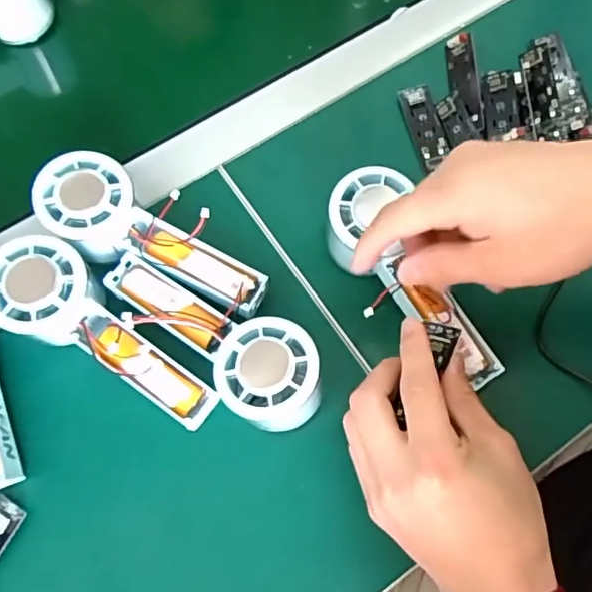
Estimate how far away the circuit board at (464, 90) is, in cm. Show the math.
Endpoints: (464, 31), (479, 135)
Physical span ≈ 8.1 cm
Span in the image = sqrt((479 - 464)^2 + (135 - 31)^2) = 105 px
Focal length ≈ 570 px
Depth = focal length * physical span / span in the image = 570 * 8.1 / 105 = 44.0 cm
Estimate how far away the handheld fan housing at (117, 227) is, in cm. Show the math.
Endpoints: (43, 167), (247, 318)
Physical span ≈ 16.4 cm
Span in the image = sqrt((247 - 43)^2 + (318 - 167)^2) = 254 px
Depth = focal length * physical span / span in the image = 570 * 16.4 / 254 = 36.8 cm
